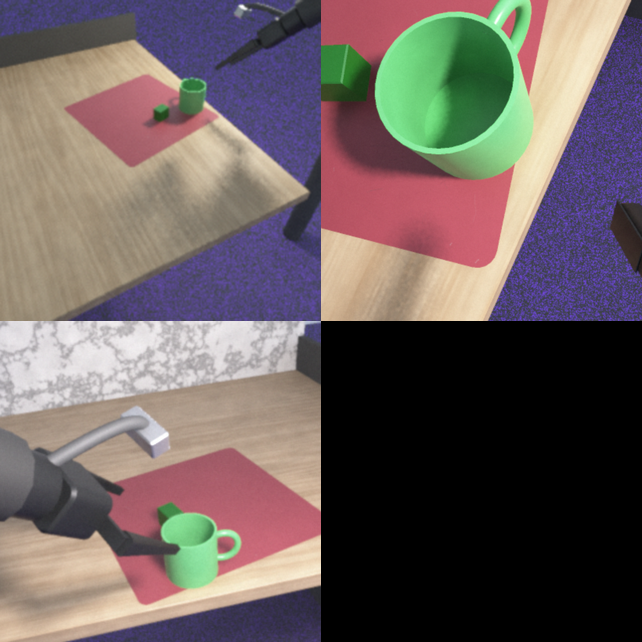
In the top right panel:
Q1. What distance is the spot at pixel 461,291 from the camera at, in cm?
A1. I'd say 28.0 cm.

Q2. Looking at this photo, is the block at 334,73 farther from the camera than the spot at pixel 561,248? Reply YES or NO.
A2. NO

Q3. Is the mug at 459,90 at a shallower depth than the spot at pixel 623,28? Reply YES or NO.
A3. YES

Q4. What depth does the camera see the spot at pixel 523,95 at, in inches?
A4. Depth: 9.3 in.

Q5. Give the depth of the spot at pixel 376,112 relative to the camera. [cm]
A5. It's about 32.2 cm away.

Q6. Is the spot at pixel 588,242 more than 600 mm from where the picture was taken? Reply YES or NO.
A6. YES

